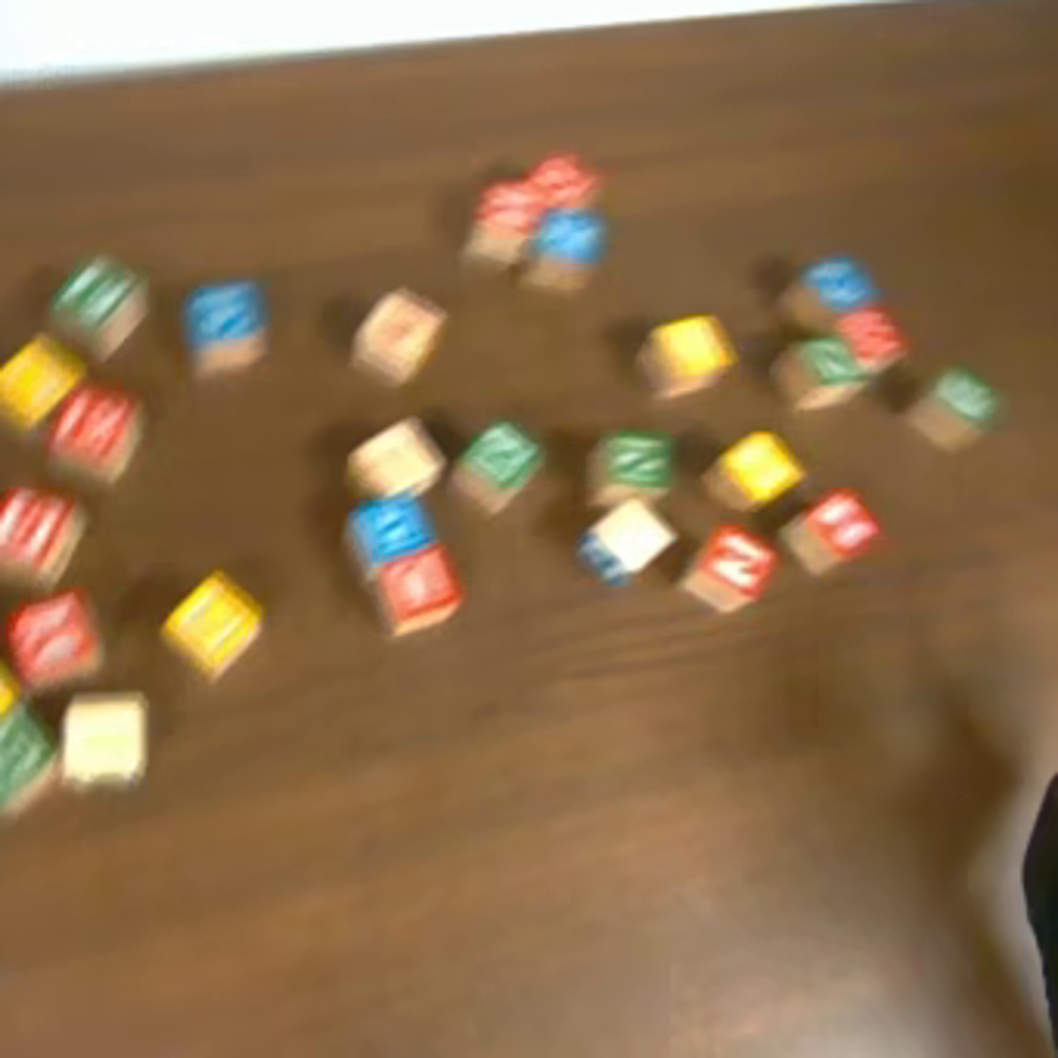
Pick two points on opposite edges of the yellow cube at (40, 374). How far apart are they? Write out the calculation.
Physical size ≈ 4.1 cm
Endpoints: (2, 413), (63, 352)
Size in pixels = √((63 − 2)² + (413 − 352)²) = 86 px
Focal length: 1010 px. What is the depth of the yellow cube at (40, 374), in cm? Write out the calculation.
Distance = focal length × physical size / size in pixels = 1010 × 4.1 / 86 = 48.2 cm
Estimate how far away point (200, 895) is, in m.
0.446
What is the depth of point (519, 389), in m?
0.566
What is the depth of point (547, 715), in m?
0.502
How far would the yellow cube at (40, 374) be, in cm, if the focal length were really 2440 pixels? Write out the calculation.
Distance = focal length × physical size / size in pixels = 2440 × 4.1 / 86 = 116.3 cm
